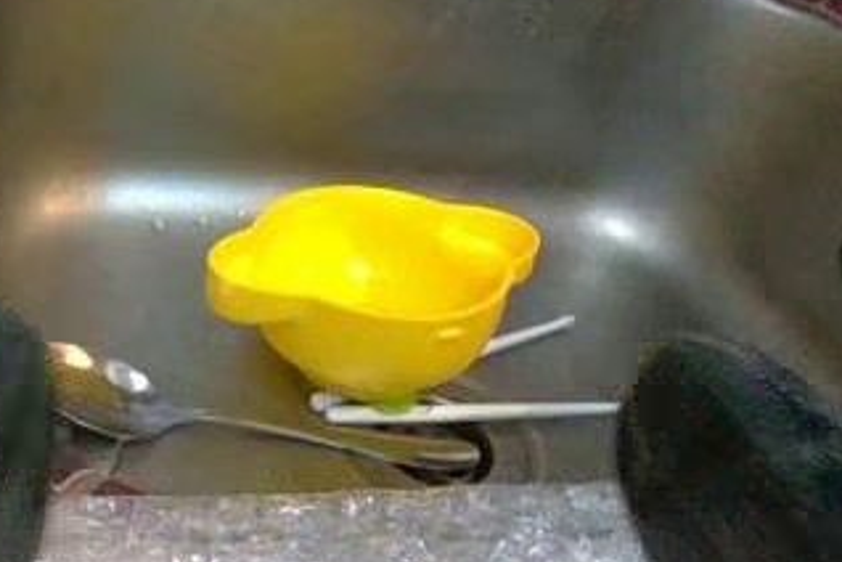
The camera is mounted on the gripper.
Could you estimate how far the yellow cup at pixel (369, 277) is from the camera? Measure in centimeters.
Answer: The yellow cup at pixel (369, 277) sits about 44.8 cm away.
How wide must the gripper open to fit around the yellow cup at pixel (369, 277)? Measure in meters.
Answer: 0.116 m wide.
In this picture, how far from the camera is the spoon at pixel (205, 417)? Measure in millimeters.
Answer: The spoon at pixel (205, 417) sits about 406 mm away.
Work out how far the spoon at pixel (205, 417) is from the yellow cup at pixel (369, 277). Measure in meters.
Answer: Roughly 0.097 m in a straight line.
